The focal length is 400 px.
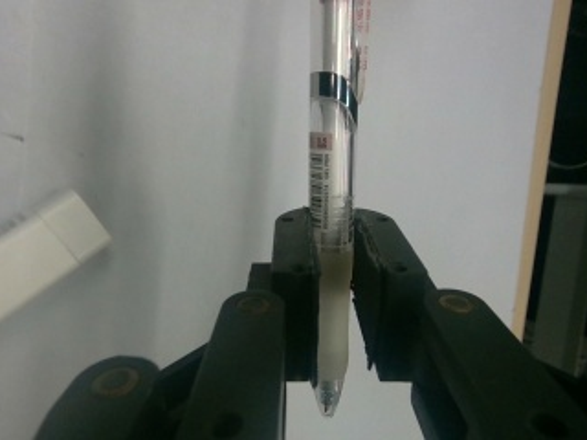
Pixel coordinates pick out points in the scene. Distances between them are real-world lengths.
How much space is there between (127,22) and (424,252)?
0.674 ft

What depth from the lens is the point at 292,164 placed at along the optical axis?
184 millimetres

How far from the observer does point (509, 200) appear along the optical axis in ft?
1.08

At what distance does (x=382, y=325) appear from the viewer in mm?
76

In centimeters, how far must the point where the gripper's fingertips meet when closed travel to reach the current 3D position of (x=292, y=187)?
7.7

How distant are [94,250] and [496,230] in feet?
0.98

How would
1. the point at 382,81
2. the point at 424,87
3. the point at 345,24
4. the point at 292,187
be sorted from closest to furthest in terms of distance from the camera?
the point at 345,24 < the point at 292,187 < the point at 382,81 < the point at 424,87

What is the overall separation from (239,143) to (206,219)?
34 millimetres

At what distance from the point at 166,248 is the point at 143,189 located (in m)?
0.02

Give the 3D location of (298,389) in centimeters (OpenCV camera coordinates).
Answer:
(0.2, 8.4, 19.8)

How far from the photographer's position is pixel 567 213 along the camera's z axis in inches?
55.37

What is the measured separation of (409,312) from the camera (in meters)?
0.07

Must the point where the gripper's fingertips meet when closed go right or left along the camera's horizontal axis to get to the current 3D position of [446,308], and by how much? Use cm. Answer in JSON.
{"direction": "right", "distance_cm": 1.7}

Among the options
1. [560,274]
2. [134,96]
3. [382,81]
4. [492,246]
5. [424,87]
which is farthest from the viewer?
[560,274]

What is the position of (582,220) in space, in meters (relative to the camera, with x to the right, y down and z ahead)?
(1.005, 0.003, 1.369)

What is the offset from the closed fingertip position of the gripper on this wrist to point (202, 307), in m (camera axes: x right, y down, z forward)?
(-0.046, 0.029, 0.049)

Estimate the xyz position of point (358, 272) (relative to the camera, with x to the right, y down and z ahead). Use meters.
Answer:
(0.014, 0.011, 0.087)

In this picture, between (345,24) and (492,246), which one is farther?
(492,246)

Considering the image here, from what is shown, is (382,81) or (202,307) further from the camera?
(382,81)

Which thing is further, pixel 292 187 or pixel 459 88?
pixel 459 88

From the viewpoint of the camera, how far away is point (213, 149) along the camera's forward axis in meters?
0.16

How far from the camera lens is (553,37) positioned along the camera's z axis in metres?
0.41

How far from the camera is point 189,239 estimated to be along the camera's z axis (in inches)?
6.14

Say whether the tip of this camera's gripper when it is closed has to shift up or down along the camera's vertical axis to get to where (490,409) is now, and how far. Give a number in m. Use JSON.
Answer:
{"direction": "down", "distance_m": 0.017}

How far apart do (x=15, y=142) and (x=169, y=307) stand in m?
0.07

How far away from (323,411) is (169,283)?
8.1 cm

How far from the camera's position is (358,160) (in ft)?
0.69
